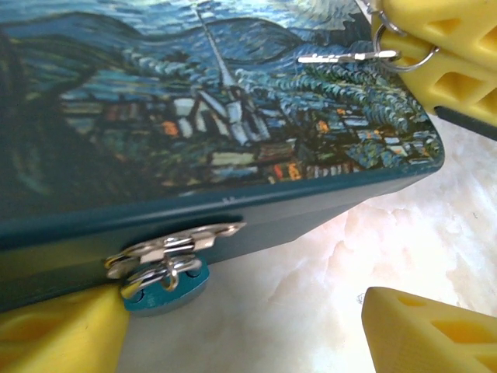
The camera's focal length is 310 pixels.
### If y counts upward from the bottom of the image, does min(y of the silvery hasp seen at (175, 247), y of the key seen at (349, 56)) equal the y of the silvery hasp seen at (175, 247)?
yes

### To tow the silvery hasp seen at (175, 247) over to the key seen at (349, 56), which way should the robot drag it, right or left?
right

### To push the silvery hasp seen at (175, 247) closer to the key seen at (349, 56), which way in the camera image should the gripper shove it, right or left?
right

